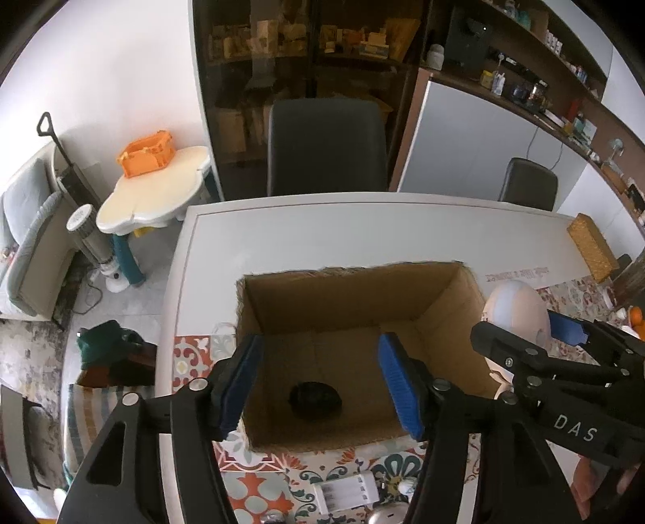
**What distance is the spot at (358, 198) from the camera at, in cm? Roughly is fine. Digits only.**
52

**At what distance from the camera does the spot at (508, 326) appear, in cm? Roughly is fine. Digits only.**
11

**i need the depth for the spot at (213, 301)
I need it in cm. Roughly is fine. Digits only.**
37

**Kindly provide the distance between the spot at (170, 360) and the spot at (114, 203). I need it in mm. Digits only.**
1076

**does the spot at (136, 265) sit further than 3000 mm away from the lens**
no

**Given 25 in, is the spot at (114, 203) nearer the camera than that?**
no

